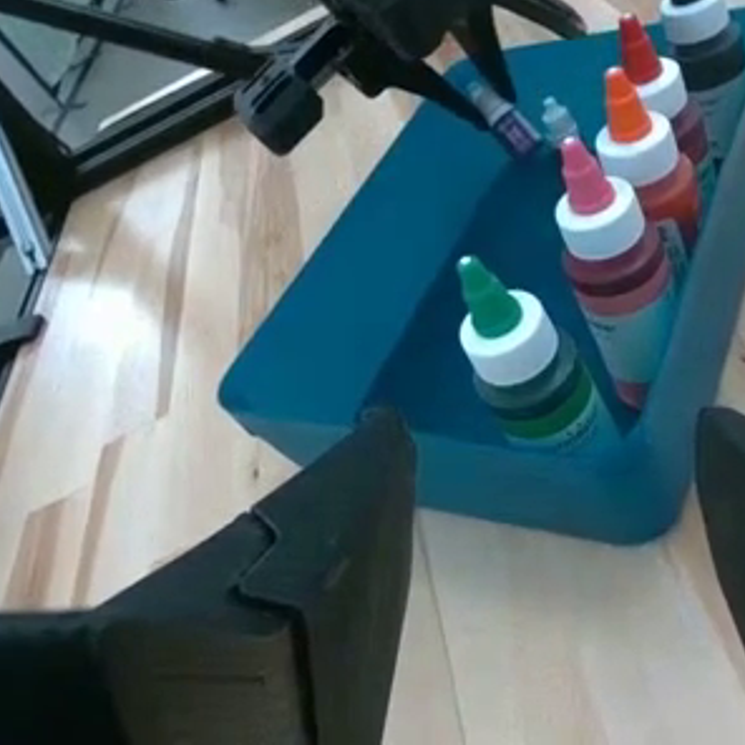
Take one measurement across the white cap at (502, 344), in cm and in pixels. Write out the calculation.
Actual size: about 2.6 cm
Edges: (472, 362), (546, 319)
Apparent size = sqrt((546 - 472)^2 + (362 - 319)^2) = 86 px
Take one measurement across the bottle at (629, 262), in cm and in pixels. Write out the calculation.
Actual size: about 3.2 cm
Edges: (574, 286), (662, 248)
Apparent size = sqrt((662 - 574)^2 + (286 - 248)^2) = 96 px
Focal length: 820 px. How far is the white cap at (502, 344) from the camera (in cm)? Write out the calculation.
Depth = focal length * actual size / apparent size = 820 * 2.6 / 86 = 24.8 cm
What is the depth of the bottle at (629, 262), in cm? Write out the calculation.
Depth = focal length * actual size / apparent size = 820 * 3.2 / 96 = 27.3 cm
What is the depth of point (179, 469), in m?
0.42
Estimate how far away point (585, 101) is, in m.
0.45
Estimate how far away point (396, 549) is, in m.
0.09
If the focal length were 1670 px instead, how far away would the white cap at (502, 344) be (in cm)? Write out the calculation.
Depth = focal length * actual size / apparent size = 1670 * 2.6 / 86 = 50.5 cm
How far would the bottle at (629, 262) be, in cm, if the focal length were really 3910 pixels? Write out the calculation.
Depth = focal length * actual size / apparent size = 3910 * 3.2 / 96 = 130.3 cm
